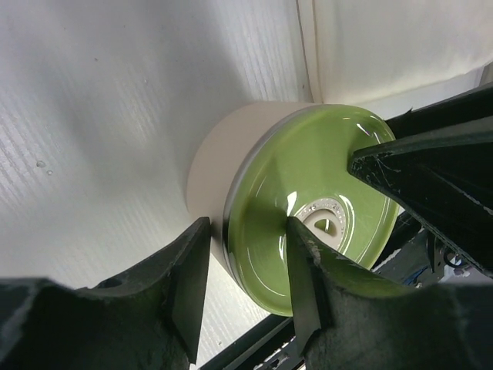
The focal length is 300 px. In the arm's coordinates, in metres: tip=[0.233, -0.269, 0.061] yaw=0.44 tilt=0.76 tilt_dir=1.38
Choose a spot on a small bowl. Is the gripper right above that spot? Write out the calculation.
Small bowl: at (212, 154)
Where the gripper would land: (246, 223)
Gap right in the image ≈ -0.004 m
Gap up in the image ≈ 0.031 m
Image right, in the arm's axes = (cos(yaw), sin(yaw)) = (cos(0.44), sin(0.44)) = (0.905, 0.426)
Image up, in the arm's axes = (-sin(yaw), cos(yaw)) = (-0.426, 0.905)
Move = gap right × image right + gap up × image up = -0.004 × (0.905, 0.426) + 0.031 × (-0.426, 0.905) = (-0.017, 0.026) m
New position = tip + move = (0.233, -0.269) + (-0.017, 0.026) = (0.216, -0.243) m
Distance to move = √((-0.017)² + 0.026²) = 0.031 m
Lined up (within 0.02 m)? 0.031 ≥ 0.02, so no
